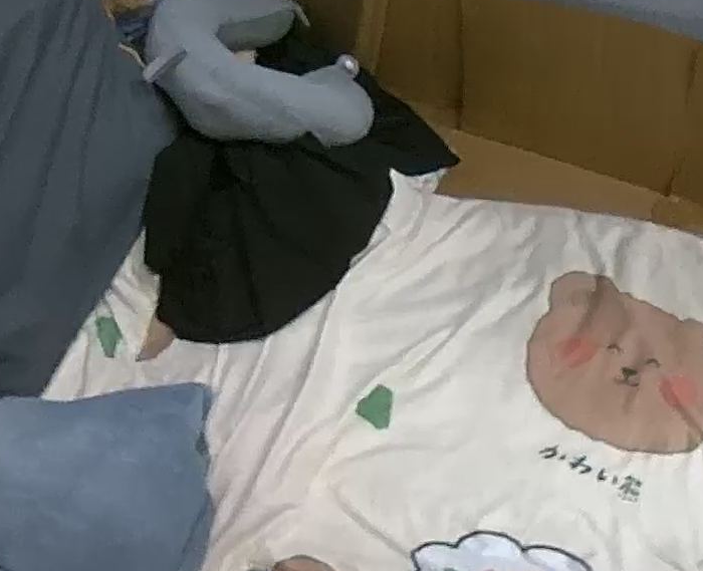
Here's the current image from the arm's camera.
The black garment @ <263, 229> to the grey neck pillow @ <259, 78>, how far? Use a full sentence.
Answer:
distance from the black garment @ <263, 229> to the grey neck pillow @ <259, 78> is roughly 122 mm
Please give distance of the spot at <34, 257> from the crumpled blue denim garment @ <12, 510>. Use a full sentence.
Answer:
As the crow flies, the spot at <34, 257> to the crumpled blue denim garment @ <12, 510> is 195 mm.
For the black garment @ <263, 229> and the crumpled blue denim garment @ <12, 510>, how much farther from the camera is the first? Use a full sentence.
Answer:
Relative to the crumpled blue denim garment @ <12, 510>, the black garment @ <263, 229> is further back by 135 mm.
